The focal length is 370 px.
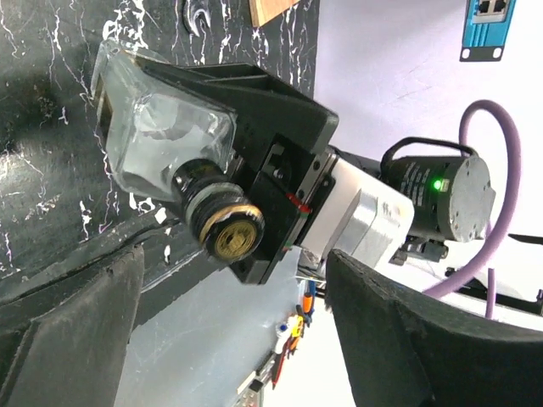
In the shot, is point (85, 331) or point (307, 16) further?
point (307, 16)

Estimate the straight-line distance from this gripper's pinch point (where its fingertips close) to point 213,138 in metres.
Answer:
0.09

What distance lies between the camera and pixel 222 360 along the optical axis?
0.72 m

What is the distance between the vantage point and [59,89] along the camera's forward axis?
317mm

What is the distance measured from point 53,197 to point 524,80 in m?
0.76

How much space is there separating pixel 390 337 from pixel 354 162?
201 mm

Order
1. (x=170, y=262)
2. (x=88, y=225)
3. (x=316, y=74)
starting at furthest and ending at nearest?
1. (x=316, y=74)
2. (x=170, y=262)
3. (x=88, y=225)

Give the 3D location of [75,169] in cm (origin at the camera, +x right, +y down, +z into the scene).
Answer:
(-19.6, -3.4, 34.9)

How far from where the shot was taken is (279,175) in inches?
9.86

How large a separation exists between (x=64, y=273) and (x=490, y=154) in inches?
29.60

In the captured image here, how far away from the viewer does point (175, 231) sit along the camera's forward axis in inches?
20.11

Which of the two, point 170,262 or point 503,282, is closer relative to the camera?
point 503,282

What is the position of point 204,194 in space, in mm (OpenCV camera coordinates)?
(-29, -4, 155)

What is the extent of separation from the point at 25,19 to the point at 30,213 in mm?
164

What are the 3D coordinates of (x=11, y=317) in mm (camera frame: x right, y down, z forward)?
(-52, 23, 68)

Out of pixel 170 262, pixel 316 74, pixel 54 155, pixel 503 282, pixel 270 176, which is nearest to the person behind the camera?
pixel 270 176

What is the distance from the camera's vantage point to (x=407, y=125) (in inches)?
31.01

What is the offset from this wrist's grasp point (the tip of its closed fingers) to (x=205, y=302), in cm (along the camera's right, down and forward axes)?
(-9.7, 14.9, 46.8)

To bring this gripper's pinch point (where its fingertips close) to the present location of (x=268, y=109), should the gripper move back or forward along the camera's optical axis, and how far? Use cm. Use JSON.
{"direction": "forward", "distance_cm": 6.0}

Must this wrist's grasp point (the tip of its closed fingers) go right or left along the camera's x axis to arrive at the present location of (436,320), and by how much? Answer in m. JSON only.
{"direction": "right", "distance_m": 0.048}

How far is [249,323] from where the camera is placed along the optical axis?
786mm

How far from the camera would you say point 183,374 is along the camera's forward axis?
602 mm

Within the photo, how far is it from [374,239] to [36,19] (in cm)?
31.7

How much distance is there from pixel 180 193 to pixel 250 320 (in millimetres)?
678

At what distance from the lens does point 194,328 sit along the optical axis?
601 mm

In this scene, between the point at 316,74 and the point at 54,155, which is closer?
the point at 54,155

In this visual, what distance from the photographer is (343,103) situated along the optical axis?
0.83 metres
